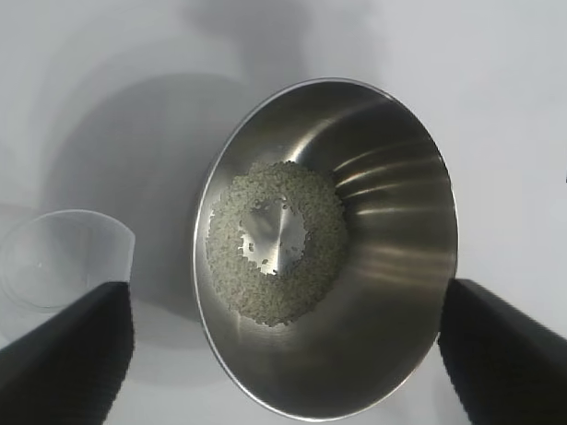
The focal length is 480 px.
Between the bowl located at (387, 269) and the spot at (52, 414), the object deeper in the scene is the bowl located at (387, 269).
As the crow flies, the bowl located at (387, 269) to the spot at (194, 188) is 6.2 inches.
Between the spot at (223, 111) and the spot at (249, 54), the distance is 2.1 inches.
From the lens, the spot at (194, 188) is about 13.8 inches away.
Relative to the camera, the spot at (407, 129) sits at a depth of 12.8 inches.
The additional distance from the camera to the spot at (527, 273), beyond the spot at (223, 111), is 6.3 inches.
